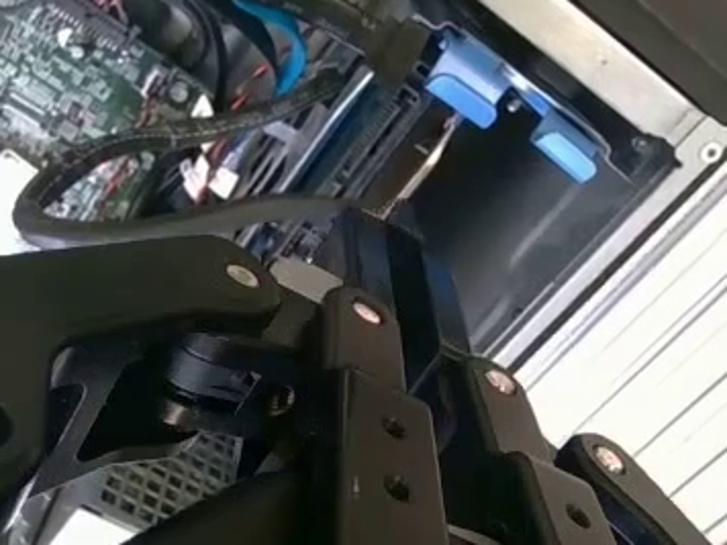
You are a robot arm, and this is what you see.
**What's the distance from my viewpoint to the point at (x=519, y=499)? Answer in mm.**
97mm

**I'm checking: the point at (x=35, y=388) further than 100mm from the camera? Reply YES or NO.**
NO

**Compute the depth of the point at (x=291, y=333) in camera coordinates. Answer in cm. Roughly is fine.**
11cm

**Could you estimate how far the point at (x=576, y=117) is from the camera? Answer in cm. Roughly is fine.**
19cm

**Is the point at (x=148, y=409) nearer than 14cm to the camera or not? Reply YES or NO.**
YES

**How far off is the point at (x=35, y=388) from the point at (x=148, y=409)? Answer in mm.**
33mm

